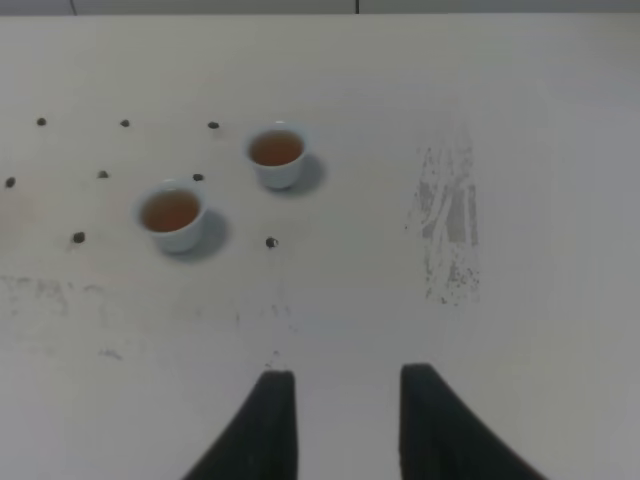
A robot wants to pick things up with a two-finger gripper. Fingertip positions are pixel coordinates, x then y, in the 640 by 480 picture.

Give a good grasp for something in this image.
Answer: [[234, 175], [324, 162]]

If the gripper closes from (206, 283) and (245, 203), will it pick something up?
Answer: No

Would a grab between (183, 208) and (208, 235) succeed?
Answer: No

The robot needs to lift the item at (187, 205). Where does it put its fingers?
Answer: [[128, 247], [225, 214]]

